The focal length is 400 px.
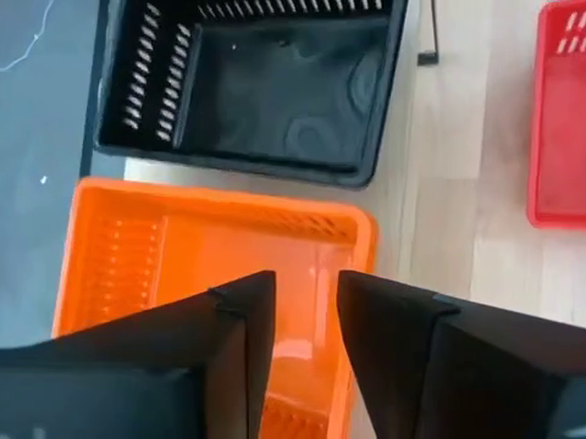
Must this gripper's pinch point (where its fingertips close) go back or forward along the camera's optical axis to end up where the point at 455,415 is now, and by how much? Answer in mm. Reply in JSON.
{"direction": "back", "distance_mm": 56}

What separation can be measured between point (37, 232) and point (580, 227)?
1.667m

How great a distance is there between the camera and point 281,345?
328 mm

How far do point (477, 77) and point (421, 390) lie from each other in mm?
383

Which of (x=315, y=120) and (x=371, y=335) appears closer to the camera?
(x=371, y=335)

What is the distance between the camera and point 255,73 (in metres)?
0.395

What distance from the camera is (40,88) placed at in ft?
5.225

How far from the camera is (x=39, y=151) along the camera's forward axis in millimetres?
1533

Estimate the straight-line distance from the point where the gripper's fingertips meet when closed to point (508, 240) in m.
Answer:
0.290

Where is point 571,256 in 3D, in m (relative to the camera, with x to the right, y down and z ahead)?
(0.216, 0.029, 0.315)

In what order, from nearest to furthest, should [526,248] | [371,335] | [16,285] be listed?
[371,335]
[526,248]
[16,285]

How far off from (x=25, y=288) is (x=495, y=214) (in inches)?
64.63

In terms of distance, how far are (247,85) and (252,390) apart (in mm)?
373

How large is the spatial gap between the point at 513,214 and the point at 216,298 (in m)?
0.334

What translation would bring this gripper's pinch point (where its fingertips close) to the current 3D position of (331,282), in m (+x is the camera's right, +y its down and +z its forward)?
(0.026, 0.031, 0.210)

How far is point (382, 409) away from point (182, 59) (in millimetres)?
410

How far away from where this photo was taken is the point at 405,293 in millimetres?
81

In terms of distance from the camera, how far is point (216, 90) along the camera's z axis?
410 mm

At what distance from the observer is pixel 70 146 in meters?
1.464

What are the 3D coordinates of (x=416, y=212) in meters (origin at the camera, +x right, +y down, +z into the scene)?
(0.115, -0.006, 0.375)

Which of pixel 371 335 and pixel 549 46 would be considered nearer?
pixel 371 335

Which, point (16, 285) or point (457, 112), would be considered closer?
point (457, 112)

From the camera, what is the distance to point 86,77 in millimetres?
1491

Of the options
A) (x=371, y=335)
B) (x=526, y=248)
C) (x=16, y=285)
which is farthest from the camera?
(x=16, y=285)

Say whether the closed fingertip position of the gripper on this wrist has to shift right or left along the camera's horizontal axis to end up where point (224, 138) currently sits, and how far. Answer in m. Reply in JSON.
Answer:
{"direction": "left", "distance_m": 0.074}

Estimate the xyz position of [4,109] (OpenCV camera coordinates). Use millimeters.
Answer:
(-1282, -491, 1674)

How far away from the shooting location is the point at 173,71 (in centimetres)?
39.5
